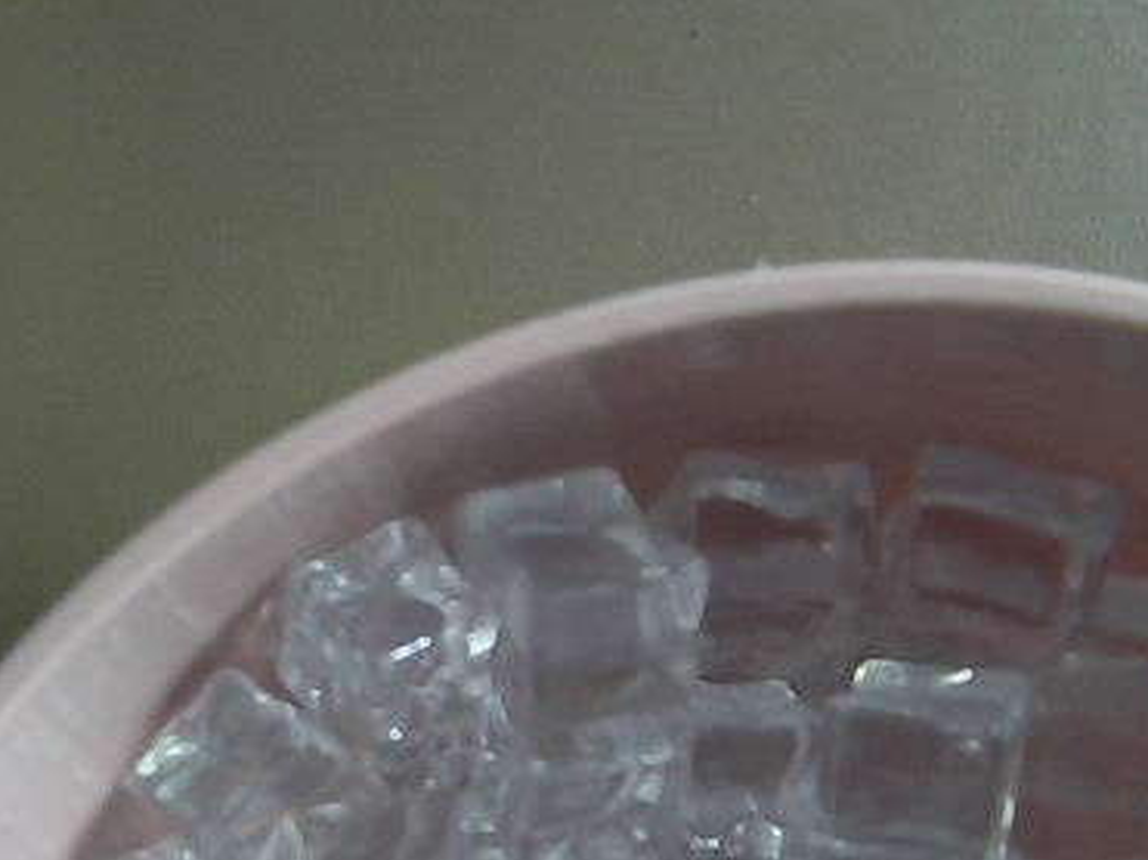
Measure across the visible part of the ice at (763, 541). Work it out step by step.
True span ≈ 2.5 cm
Endpoints: (754, 677), (769, 464)
Span in the image = √((769 - 754)² + (677 - 464)²) = 214 px
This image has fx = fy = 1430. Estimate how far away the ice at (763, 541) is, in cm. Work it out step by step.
Distance from the camera = focal length · true span / span in the image = 1430 · 2.5 / 214 = 16.7 cm
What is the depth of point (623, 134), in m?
0.21
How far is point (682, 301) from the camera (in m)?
0.11
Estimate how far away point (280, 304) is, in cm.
21.0
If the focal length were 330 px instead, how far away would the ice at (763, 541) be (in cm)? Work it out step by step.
Distance from the camera = focal length · true span / span in the image = 330 · 2.5 / 214 = 3.9 cm
